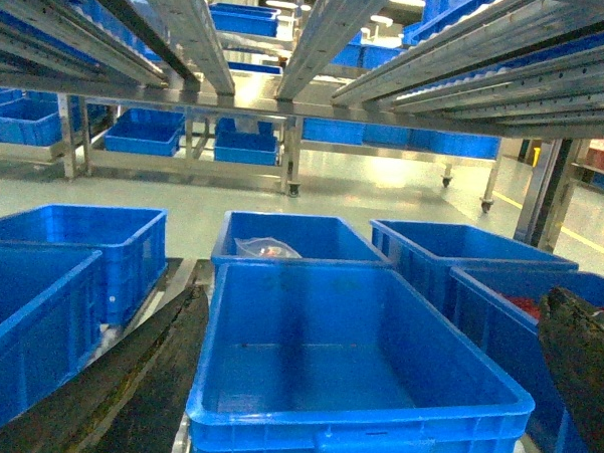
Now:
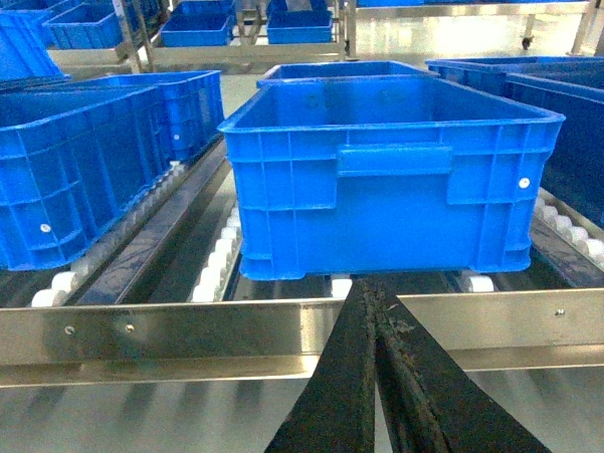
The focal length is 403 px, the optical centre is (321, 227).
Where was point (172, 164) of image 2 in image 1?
[102, 329]
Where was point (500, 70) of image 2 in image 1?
[446, 264]
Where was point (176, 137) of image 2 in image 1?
[112, 298]
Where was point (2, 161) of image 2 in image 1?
out of view
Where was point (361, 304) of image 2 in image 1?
on the gripper
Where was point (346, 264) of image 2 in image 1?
out of view
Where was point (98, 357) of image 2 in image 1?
out of view
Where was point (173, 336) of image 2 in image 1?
out of view
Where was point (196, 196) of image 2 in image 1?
hidden
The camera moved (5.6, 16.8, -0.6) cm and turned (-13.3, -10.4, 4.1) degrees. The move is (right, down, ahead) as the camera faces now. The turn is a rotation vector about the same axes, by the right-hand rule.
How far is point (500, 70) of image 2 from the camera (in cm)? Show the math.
Same point in image 1: (446, 264)
Lens distortion: small
With the camera's turn undone = (446, 264) rotated by (13.3, 10.4, -4.1) degrees = (533, 156)
Shift in y = 156 - 70 = 86 px
Pixels from centre = 156 - 227 = -71 px
Depth = (focal length × move down - pixels from centre × move ahead) / shift = (403 × 16.8 - (-71) × (-0.6)) / 86 = (6770.4 - 42.6) / 86 = 6727.8 / 86 = 78.2 cm
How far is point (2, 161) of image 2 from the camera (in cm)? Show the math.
Same point in image 1: out of view, so can't triangulate
Depth by eye ≈ 39.7 cm
